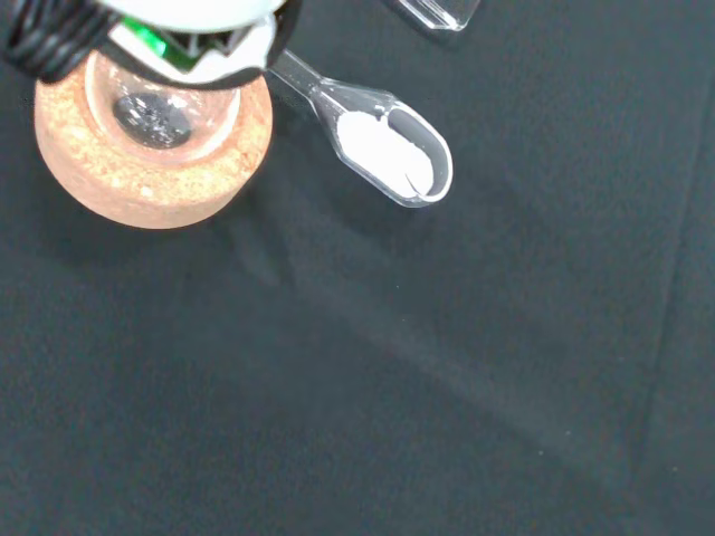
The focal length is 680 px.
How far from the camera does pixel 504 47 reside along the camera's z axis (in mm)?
362

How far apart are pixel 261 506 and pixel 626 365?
0.199 meters

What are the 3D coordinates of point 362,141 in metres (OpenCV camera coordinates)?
(0.001, -0.055, 0.291)

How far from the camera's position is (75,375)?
0.228m

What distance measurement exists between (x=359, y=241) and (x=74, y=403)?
12.7 centimetres

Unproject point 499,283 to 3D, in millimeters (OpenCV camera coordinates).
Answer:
(65, 7, 321)

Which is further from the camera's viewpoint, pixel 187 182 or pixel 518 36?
pixel 518 36

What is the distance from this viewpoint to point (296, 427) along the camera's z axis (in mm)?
259

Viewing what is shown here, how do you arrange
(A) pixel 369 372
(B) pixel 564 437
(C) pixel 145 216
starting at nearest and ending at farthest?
(C) pixel 145 216 < (A) pixel 369 372 < (B) pixel 564 437

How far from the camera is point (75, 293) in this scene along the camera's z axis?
0.235 metres

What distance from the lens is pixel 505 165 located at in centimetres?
34.1

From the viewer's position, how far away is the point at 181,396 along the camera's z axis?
242 millimetres

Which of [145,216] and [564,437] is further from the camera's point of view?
[564,437]

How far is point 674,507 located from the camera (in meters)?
0.336

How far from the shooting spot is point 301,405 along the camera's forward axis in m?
0.262

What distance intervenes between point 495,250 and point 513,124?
0.236 feet

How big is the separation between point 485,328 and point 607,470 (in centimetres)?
9.0

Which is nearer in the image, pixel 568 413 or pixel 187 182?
pixel 187 182

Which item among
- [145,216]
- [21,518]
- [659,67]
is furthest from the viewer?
[659,67]

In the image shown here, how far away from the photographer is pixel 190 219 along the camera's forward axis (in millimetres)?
251

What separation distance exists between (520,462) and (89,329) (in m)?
0.187

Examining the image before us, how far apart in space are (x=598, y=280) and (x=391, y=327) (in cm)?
12.6

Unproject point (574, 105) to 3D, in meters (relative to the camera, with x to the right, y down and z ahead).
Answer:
(0.117, -0.090, 0.375)
